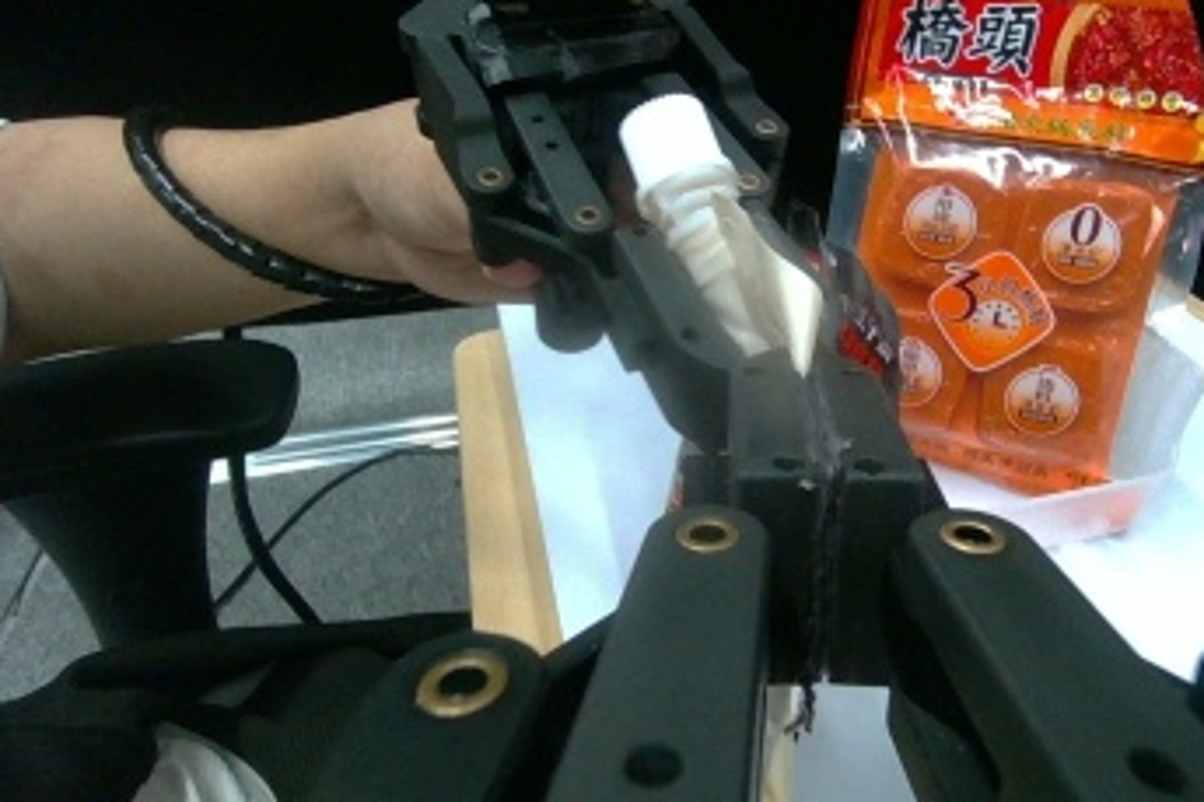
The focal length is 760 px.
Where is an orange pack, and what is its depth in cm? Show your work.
Location: (1027, 180)
Endpoints: (838, 191), (1194, 245)
Apparent span = √((1194 − 838)² + (245 − 191)²) = 360 px
Physical span ≈ 17.6 cm
Depth = focal length × physical span / apparent span = 760 × 17.6 / 360 = 37.2 cm
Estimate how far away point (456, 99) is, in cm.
17.0
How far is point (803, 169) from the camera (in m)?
1.329
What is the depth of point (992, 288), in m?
0.383
